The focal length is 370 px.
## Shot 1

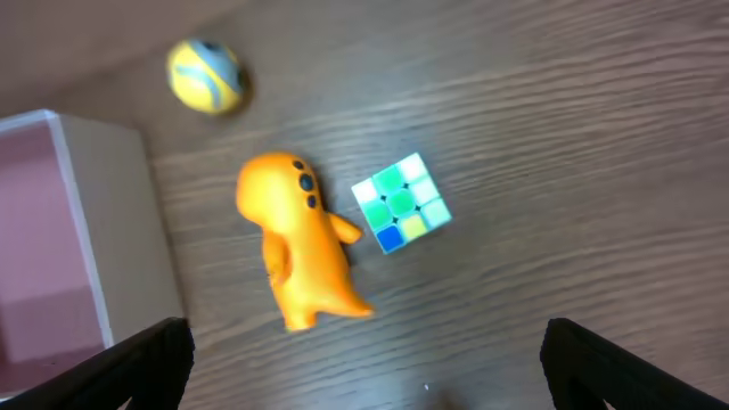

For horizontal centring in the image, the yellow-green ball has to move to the right.
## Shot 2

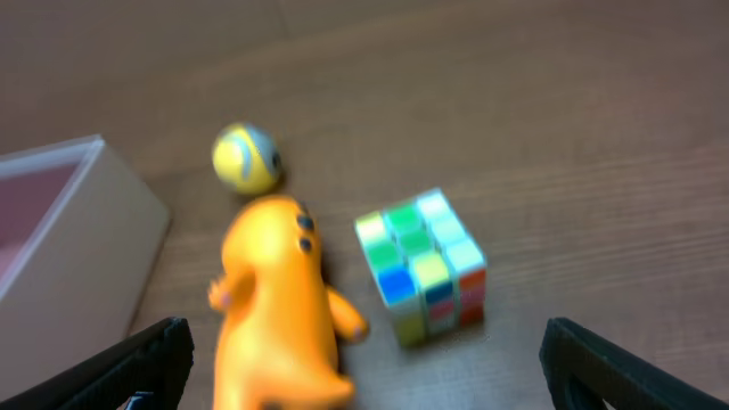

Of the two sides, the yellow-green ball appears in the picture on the left.
